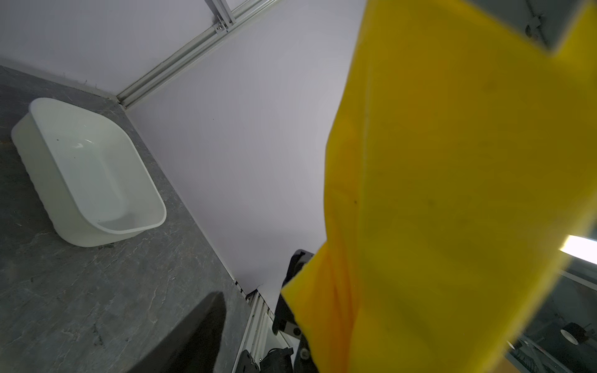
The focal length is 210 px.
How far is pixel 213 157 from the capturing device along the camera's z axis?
68.6cm

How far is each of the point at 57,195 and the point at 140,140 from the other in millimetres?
348

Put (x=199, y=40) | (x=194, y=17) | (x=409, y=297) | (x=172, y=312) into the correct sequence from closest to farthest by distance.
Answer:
1. (x=409, y=297)
2. (x=172, y=312)
3. (x=194, y=17)
4. (x=199, y=40)

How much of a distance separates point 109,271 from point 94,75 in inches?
18.94

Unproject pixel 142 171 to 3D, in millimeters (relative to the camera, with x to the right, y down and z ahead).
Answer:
(-345, -25, 454)

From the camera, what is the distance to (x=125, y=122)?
1.919ft

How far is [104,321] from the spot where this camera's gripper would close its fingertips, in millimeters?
391

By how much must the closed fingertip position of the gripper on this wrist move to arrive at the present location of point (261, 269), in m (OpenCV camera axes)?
(-0.142, 0.235, 0.652)

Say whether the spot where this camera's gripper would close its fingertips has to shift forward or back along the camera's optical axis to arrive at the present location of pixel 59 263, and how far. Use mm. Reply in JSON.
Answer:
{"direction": "forward", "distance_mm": 206}

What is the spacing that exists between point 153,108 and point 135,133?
102mm

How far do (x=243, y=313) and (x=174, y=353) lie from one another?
64.7cm

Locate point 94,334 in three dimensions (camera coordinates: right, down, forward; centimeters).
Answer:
(-29.1, 19.8, 29.4)

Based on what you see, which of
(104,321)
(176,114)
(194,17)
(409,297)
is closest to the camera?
(409,297)

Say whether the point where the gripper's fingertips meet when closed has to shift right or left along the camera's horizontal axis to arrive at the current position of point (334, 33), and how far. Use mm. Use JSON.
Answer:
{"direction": "right", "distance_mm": 102}

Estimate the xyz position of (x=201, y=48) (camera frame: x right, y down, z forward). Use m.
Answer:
(-0.300, -0.377, 0.623)

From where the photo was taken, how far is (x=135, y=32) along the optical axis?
50.2 cm

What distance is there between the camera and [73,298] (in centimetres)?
29.3

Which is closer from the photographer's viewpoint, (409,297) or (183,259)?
(409,297)

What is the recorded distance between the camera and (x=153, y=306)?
38.6 centimetres

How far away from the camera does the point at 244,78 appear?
66.2cm

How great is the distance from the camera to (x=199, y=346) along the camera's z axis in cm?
7.5

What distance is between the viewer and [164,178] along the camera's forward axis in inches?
23.89

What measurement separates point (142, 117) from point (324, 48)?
60.4 centimetres

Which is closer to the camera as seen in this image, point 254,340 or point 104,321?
point 104,321

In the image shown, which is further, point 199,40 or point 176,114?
point 176,114

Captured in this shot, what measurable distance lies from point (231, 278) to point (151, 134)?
0.506 metres

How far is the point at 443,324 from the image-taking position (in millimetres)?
61
